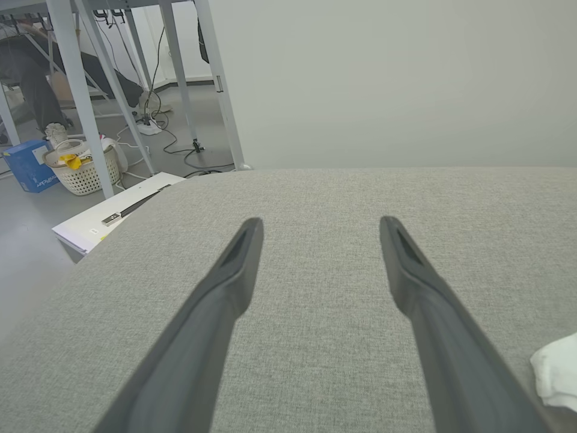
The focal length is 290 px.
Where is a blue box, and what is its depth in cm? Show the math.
Position in the image: (33, 173)
Edges: (22, 143), (44, 188)
Span in the image = sqrt((44 - 22)^2 + (188 - 143)^2) = 50 px
Real span ≈ 19.0 cm
Distance from the camera = focal length * real span / span in the image = 290 * 19.0 / 50 = 110.2 cm
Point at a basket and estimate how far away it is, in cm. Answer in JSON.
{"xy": [79, 179], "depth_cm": 104.8}
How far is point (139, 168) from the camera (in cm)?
125.6
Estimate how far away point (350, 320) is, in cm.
20.2
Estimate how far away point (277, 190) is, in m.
0.363
